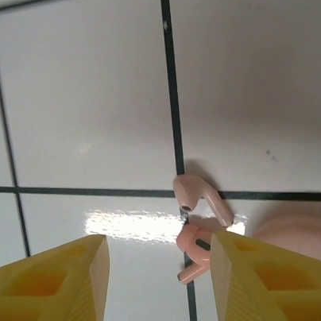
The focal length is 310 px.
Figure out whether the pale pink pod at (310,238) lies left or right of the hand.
Right.
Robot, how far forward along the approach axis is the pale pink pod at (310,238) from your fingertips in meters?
0.029 m.
